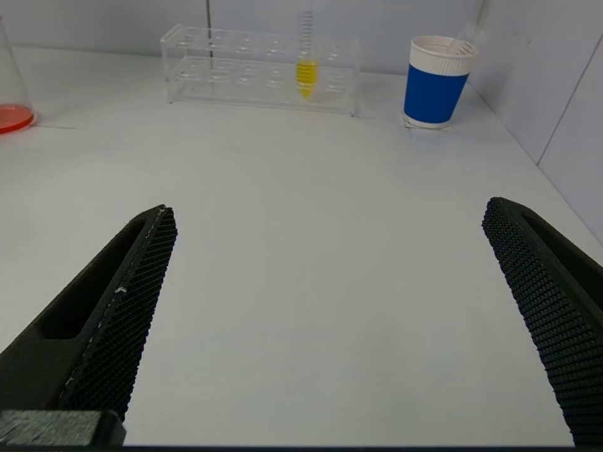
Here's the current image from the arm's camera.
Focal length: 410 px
Looking at this picture, how long is the blue paper cup at (438, 73) (cm)?
Answer:
My estimate is 11.0 centimeters.
Can you tell whether the blue paper cup at (438, 73) is broader than 3 centimeters?
Answer:
Yes
